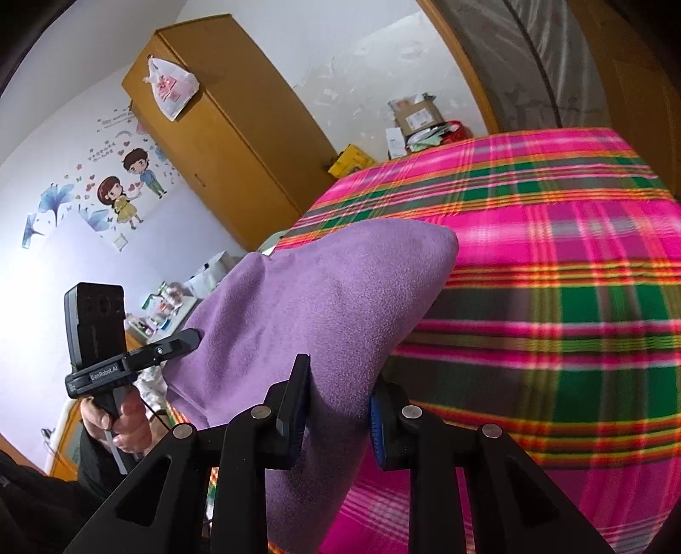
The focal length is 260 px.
From the viewpoint of this photo, point [444, 105] is 99.4 centimetres away.
The distance from the camera to point [198, 139] is 109.0 centimetres.
Straight-line distance, point [198, 139] to point [498, 174]: 142.4 centimetres.
Measured from the camera, the farther of point [498, 174] and point [427, 270] is point [498, 174].
Of point [530, 113] and point [533, 321], the one farther from the camera is point [530, 113].
